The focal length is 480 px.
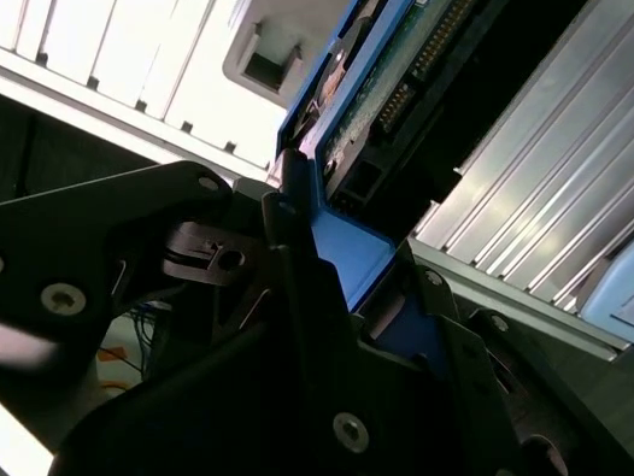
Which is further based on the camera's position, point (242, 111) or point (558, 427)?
point (242, 111)

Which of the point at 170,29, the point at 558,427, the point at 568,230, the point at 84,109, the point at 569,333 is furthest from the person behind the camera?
the point at 569,333

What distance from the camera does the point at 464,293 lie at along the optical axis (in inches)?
20.66

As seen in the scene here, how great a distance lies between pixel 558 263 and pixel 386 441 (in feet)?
1.663

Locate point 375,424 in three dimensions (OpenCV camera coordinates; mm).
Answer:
(9, 28, 71)

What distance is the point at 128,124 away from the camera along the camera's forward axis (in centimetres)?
39.0

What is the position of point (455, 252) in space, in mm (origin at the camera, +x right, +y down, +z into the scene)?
(141, 15, 494)

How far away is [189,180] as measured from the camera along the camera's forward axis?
10.8cm

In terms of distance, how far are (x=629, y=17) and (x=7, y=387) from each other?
0.476 meters

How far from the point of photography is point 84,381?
0.070m

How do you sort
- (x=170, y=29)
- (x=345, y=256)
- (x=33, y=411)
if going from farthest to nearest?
(x=170, y=29)
(x=345, y=256)
(x=33, y=411)

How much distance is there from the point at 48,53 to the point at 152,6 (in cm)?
9.0

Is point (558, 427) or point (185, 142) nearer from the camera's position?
point (558, 427)

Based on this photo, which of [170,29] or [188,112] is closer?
[170,29]

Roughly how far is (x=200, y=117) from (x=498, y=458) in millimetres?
367

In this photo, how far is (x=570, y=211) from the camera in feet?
1.577

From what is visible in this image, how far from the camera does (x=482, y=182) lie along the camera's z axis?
1.485 feet

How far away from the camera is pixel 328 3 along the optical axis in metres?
0.346

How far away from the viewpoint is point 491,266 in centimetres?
51.0

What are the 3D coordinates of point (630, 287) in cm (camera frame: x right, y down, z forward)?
(31.6, 5.0, 48.8)

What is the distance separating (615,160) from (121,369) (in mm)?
1412

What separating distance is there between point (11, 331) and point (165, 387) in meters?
0.022

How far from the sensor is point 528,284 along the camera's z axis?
529 mm
